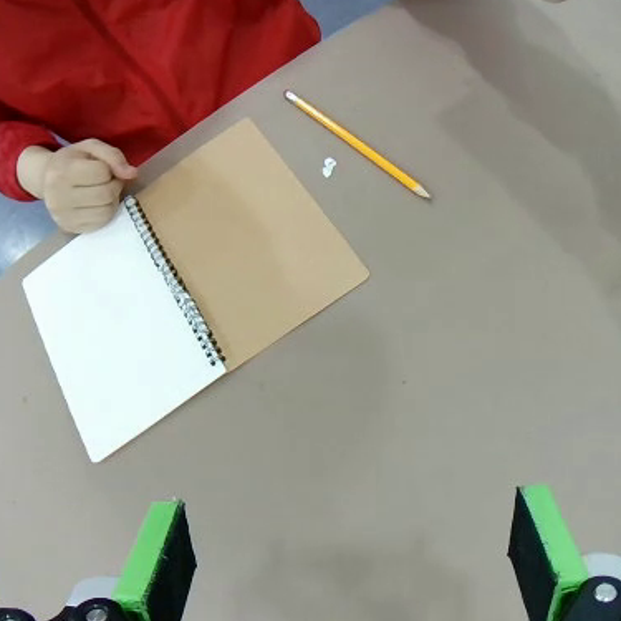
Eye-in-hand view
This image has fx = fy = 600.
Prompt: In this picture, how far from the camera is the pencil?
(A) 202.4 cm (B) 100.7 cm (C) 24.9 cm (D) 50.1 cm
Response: (D) 50.1 cm

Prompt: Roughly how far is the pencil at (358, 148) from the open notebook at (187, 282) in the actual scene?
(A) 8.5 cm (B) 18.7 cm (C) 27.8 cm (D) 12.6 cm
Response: (B) 18.7 cm

